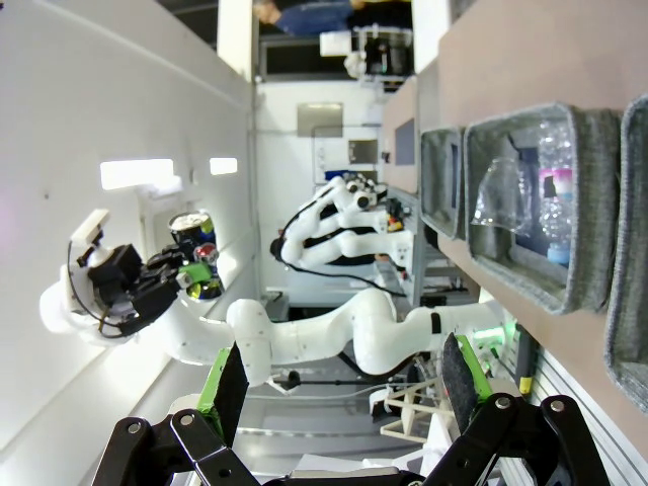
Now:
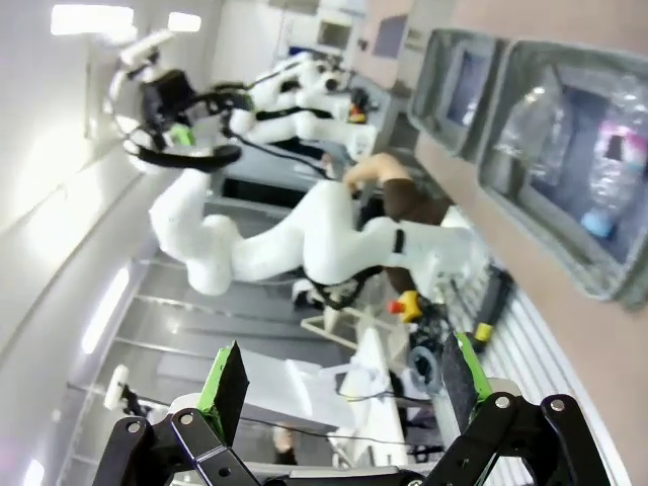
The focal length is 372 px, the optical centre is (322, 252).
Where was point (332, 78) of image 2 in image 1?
[363, 196]
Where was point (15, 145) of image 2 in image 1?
hidden
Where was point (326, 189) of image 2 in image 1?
[367, 291]
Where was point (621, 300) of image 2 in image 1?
[582, 306]
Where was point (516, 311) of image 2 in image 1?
[549, 358]
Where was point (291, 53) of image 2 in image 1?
[327, 178]
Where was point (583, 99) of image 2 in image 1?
[532, 155]
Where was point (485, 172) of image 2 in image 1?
[475, 245]
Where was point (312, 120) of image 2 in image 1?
[354, 238]
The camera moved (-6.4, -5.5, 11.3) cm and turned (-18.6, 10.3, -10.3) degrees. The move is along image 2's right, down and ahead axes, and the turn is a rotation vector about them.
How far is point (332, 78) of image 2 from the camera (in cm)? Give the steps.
Same point in image 1: (363, 196)
Lens distortion: too large to triangulate
Depth by eye ≈ 164.4 cm
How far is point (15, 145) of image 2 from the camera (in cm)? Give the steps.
Same point in image 1: hidden, so can't triangulate
Depth by eye ≈ 140.9 cm
